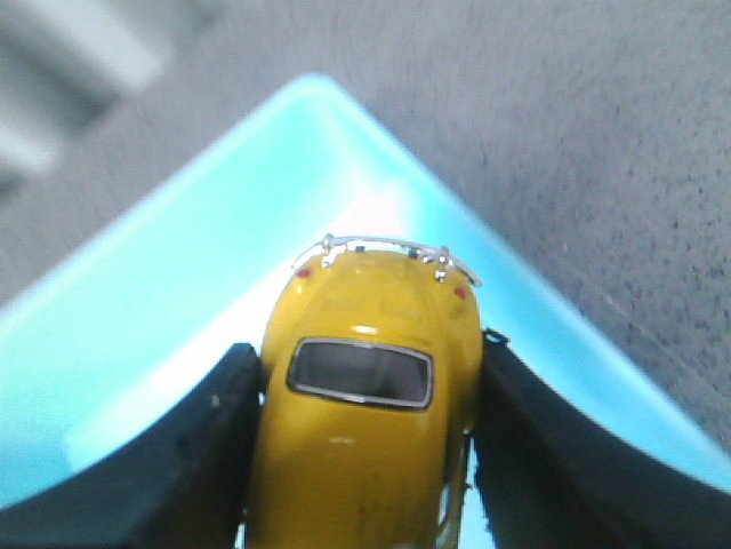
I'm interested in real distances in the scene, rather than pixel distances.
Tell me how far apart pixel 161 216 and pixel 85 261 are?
0.036 m

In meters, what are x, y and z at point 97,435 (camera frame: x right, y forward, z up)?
(-0.143, 0.303, -0.097)

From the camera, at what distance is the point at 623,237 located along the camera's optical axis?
0.277 meters

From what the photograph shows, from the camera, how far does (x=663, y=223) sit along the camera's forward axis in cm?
27.4

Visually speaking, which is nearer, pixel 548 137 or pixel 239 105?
pixel 548 137

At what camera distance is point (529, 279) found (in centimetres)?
20.7

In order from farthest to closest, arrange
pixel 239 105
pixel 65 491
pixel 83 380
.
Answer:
1. pixel 239 105
2. pixel 83 380
3. pixel 65 491

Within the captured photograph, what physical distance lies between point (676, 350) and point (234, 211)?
211 millimetres

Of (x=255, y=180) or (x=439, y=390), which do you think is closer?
(x=439, y=390)

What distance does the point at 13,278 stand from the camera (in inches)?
14.41

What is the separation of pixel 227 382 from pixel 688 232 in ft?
0.826

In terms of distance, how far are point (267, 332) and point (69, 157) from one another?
34.4 cm

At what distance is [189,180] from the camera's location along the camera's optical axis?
237mm

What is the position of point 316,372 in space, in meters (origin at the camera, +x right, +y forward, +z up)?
(-0.008, 0.087, -0.019)

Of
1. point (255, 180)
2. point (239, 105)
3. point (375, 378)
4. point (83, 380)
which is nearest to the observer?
point (375, 378)

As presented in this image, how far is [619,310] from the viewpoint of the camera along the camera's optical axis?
0.266 m

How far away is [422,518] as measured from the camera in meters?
0.083

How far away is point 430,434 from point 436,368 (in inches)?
0.41

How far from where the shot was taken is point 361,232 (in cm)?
30.6

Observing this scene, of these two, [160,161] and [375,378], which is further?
[160,161]

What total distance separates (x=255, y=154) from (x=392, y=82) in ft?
0.424

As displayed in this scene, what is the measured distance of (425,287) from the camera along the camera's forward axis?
0.333 ft

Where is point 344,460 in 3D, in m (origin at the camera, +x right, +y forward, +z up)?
(-0.003, 0.081, -0.030)
